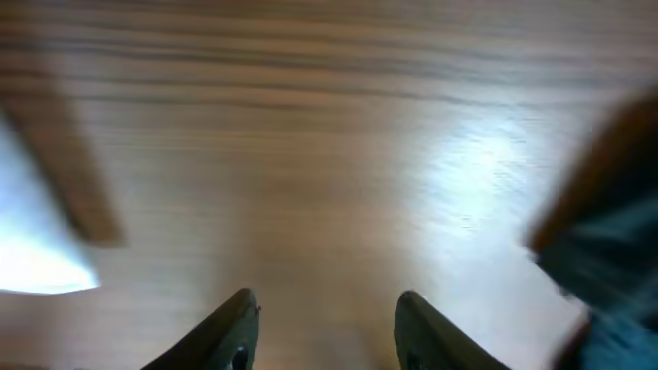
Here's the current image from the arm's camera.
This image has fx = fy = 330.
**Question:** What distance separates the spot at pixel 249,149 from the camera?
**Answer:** 17 centimeters

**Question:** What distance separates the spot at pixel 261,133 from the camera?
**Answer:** 16 centimeters

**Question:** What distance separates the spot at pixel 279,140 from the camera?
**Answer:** 16 centimeters

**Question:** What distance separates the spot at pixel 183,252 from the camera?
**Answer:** 22 centimeters

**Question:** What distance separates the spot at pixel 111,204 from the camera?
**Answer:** 19 centimeters

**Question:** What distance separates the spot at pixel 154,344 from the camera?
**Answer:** 30 centimeters

